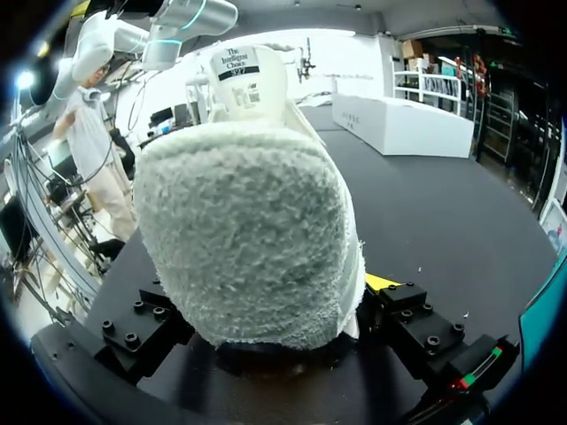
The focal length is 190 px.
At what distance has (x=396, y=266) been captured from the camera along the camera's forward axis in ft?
0.41

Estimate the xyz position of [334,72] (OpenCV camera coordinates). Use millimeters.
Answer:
(1031, -2857, 3060)

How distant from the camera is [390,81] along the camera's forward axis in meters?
3.26

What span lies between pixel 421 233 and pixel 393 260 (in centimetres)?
5.1

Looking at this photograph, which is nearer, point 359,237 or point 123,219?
point 359,237

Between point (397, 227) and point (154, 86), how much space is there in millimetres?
4877

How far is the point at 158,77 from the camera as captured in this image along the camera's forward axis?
104.89 inches

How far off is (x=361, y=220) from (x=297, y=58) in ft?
5.59

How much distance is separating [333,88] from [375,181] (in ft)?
12.95

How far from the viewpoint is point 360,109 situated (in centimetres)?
36.6

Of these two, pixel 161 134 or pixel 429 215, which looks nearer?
pixel 429 215

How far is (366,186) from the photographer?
0.23 metres

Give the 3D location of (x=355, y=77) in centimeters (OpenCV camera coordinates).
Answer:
(151.8, -282.6, 309.7)

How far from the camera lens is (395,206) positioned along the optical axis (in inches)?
7.30

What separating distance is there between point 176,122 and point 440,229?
7.886 feet

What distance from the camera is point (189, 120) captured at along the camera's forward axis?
1.84 metres

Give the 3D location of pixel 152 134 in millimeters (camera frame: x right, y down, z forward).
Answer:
(-1344, -762, 1451)

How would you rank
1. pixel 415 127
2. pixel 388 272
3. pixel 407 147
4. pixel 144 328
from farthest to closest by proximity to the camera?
pixel 407 147 → pixel 415 127 → pixel 388 272 → pixel 144 328

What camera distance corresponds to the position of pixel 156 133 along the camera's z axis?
56.95 inches

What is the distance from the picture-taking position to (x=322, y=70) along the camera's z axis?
9.991ft

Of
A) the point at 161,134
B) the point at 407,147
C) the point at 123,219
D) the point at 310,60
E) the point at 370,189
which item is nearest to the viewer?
the point at 370,189
